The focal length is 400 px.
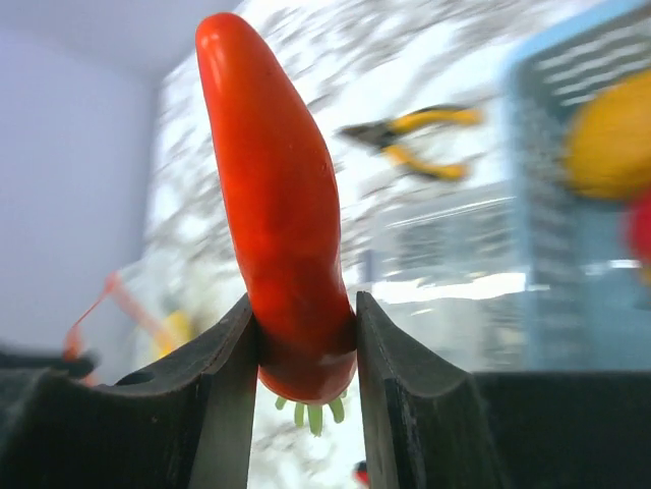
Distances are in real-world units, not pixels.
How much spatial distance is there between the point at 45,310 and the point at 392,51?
740mm

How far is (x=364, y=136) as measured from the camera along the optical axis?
396 mm

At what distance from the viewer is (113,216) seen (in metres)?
0.817

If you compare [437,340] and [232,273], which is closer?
[437,340]

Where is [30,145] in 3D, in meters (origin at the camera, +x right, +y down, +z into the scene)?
(-0.552, -0.187, 0.730)

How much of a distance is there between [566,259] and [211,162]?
549mm

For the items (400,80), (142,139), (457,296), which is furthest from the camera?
(142,139)

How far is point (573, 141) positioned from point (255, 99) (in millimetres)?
208

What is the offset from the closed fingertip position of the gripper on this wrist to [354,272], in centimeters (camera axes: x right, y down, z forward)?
(3.2, 0.6, 24.3)

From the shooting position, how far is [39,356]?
0.404 metres

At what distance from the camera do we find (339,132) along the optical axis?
0.432m

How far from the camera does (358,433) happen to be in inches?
14.37

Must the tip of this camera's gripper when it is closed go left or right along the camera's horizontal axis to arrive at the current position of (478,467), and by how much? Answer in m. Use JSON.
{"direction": "right", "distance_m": 0.020}

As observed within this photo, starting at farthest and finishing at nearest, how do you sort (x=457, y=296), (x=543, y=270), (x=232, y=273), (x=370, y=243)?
(x=232, y=273) → (x=370, y=243) → (x=457, y=296) → (x=543, y=270)

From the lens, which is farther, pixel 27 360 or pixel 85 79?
pixel 85 79

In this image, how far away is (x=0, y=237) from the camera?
69.1 centimetres

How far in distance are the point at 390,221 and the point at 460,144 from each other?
86mm

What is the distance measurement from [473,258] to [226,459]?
0.247 m

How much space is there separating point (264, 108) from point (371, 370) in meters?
0.062

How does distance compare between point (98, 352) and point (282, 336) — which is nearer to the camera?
point (282, 336)

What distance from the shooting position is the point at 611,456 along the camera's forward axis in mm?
29

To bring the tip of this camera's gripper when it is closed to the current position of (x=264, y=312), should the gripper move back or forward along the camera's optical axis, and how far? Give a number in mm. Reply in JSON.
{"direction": "back", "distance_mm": 33}

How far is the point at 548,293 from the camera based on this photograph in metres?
0.208

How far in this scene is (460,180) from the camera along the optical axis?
322 millimetres

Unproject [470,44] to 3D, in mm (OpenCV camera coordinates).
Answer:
(119, -169, 330)

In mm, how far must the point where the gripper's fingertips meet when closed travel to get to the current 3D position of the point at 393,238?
176

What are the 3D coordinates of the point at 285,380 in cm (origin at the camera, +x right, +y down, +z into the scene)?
(-1.4, 4.4, 13.0)
